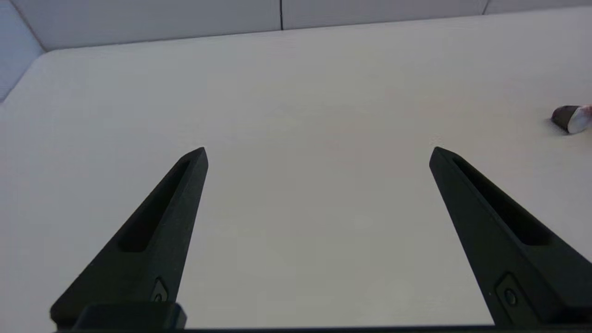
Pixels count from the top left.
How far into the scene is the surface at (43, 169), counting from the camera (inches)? Roughly 12.8 inches from the viewpoint.
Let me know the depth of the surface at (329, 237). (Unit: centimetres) 26.7 centimetres from the camera.
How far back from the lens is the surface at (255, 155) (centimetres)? It's 33.7 centimetres away.
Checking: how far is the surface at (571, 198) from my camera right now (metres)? Roughly 0.292 metres from the viewpoint.
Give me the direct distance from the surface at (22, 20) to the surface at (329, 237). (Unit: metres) They're about 0.578 metres apart.
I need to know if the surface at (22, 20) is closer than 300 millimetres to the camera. Nope
